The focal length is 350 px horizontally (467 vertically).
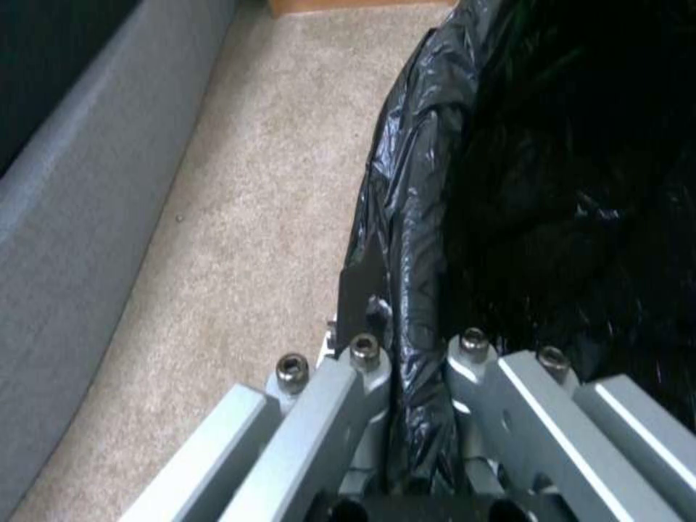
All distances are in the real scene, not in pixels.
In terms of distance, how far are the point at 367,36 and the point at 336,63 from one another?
0.270 feet

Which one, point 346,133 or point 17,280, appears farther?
point 346,133

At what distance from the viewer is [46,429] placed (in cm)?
42.0

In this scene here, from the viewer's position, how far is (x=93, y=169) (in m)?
0.439

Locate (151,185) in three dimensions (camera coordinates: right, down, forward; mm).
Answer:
(-308, -96, 546)

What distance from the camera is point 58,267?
1.329 ft

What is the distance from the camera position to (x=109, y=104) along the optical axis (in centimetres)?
45.7

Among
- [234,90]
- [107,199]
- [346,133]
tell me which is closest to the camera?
[107,199]

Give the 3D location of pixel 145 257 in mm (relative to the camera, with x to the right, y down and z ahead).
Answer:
(-314, -12, 543)

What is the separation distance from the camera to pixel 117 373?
1.524 feet

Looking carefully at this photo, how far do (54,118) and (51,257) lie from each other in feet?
0.402

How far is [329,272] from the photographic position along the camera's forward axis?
1.546ft

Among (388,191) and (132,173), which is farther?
(132,173)

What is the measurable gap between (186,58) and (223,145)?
0.440ft

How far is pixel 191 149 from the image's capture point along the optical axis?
2.078ft

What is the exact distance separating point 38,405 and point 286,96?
50.4cm

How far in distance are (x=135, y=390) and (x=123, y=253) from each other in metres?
0.150

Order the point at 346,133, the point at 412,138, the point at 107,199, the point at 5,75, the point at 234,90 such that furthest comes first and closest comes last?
the point at 234,90
the point at 346,133
the point at 107,199
the point at 5,75
the point at 412,138

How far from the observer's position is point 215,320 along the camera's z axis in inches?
18.64

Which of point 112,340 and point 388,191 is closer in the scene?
point 388,191

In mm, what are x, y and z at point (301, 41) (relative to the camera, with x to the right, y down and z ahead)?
(-95, -353, 729)

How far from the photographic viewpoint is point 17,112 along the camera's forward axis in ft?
1.229
